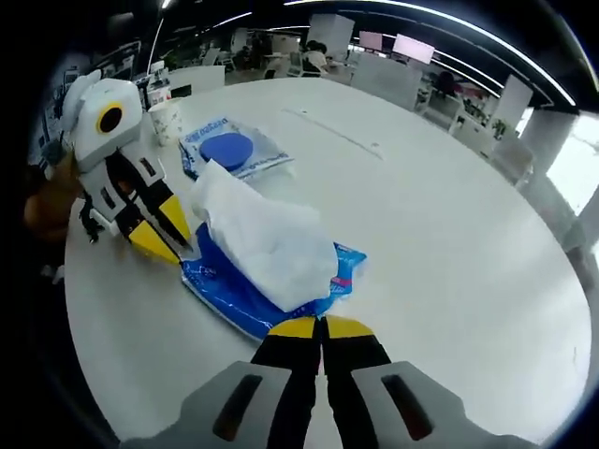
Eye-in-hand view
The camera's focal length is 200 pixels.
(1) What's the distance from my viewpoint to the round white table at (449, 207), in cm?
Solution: That's 29.2 centimeters.
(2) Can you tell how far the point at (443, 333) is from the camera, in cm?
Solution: About 15.5 centimeters.
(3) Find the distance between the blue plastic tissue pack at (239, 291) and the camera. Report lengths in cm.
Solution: Approximately 13.3 centimeters.
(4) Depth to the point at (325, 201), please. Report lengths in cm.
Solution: Around 24.3 centimeters.
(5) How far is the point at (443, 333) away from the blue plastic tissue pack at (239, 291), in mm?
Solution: It's about 200 millimeters.
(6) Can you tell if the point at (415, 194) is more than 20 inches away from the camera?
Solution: no
